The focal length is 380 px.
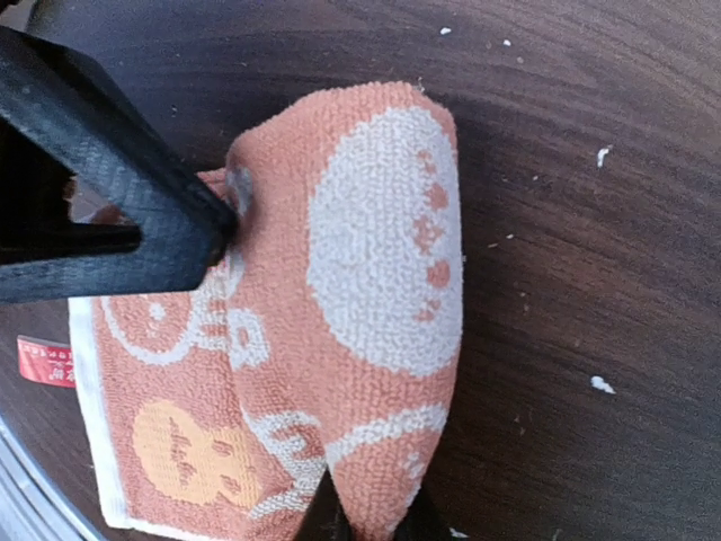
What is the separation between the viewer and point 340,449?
0.209 ft

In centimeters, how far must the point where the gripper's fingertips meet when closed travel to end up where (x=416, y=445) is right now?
3.8

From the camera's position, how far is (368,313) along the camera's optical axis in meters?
0.07

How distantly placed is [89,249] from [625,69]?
0.538ft

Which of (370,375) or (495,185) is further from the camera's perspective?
(495,185)

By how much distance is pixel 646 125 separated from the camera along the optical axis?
3.72 inches

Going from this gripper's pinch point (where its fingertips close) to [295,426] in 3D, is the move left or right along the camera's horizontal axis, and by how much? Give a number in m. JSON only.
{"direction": "left", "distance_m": 0.018}

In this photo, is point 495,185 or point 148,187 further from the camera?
point 495,185

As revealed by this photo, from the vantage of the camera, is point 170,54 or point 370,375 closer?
point 370,375

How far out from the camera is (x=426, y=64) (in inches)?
4.47

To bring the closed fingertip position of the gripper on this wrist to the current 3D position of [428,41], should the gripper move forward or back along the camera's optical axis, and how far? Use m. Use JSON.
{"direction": "forward", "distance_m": 0.022}

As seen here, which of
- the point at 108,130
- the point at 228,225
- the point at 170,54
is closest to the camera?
the point at 108,130

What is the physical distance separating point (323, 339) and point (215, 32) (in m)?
0.15

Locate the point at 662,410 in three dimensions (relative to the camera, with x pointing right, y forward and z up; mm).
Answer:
(92, 87, -44)

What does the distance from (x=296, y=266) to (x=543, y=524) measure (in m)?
0.11

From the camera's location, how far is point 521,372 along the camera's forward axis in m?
0.10

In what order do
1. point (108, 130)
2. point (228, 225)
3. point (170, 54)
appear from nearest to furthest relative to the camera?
point (108, 130) < point (228, 225) < point (170, 54)

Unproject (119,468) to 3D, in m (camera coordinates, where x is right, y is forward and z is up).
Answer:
(-0.092, 0.109, -0.075)

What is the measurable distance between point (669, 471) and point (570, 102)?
125 mm

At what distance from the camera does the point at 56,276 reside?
0.206 feet

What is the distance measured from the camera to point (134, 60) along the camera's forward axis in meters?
0.15

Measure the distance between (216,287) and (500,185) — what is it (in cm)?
8.5

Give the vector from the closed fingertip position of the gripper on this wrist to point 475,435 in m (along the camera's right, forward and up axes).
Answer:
(0.031, 0.010, 0.005)

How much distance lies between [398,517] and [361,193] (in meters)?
0.06

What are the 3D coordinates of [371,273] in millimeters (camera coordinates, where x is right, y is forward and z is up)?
(1, 67, -1)

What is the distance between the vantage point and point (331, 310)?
6.9 cm

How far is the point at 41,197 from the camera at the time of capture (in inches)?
3.10
